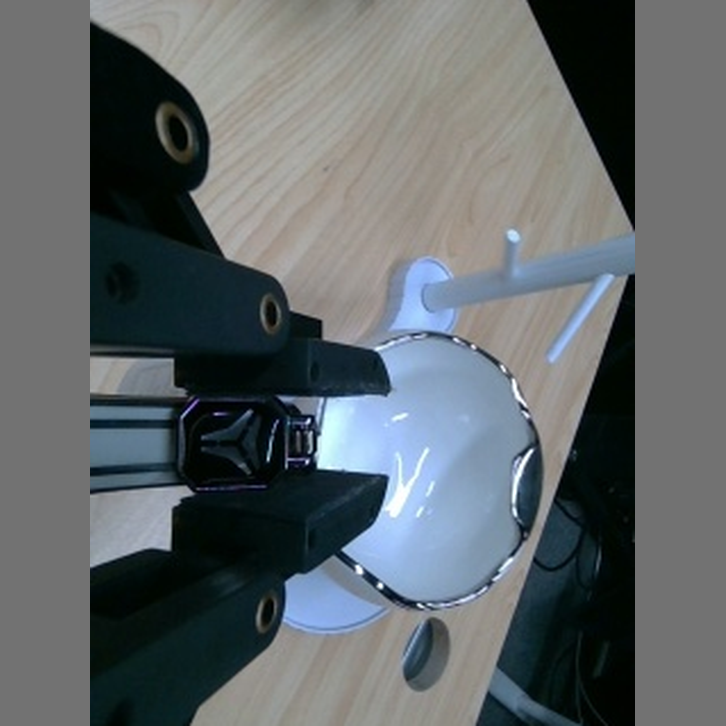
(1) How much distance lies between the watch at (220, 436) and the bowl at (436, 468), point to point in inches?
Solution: 9 inches
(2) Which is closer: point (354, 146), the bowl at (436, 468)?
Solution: the bowl at (436, 468)
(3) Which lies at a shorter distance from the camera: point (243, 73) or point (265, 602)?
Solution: point (265, 602)
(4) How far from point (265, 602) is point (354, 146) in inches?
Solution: 13 inches
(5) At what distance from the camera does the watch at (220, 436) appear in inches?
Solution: 3 inches
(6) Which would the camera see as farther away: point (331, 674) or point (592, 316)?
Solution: point (592, 316)
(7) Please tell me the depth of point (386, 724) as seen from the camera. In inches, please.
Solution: 12 inches
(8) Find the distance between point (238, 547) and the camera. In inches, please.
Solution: 3 inches
